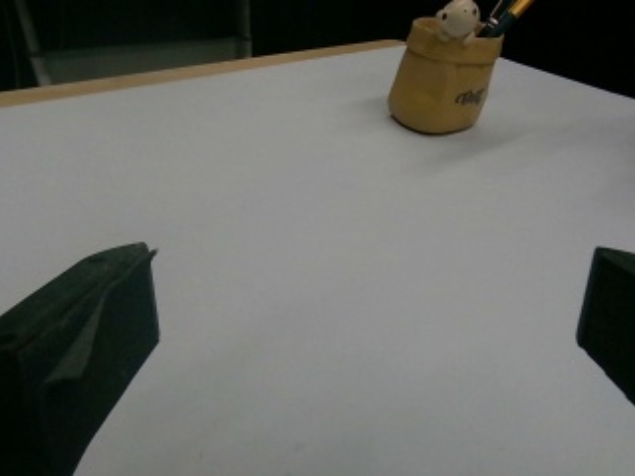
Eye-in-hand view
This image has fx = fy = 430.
Q: What's the minimum gripper opening that fits around the tan pouch (cm)? Reply in plain English.
A: The true width of the tan pouch is 7.6 cm.
